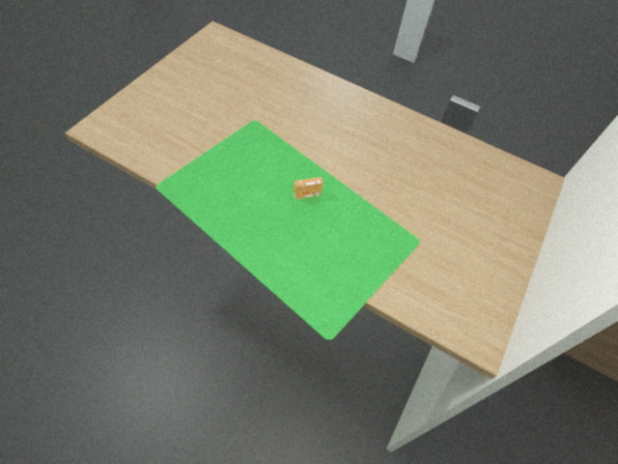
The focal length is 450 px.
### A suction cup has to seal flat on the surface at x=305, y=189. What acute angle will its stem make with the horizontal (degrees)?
1 degree.

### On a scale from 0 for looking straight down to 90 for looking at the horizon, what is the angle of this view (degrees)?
33 degrees.

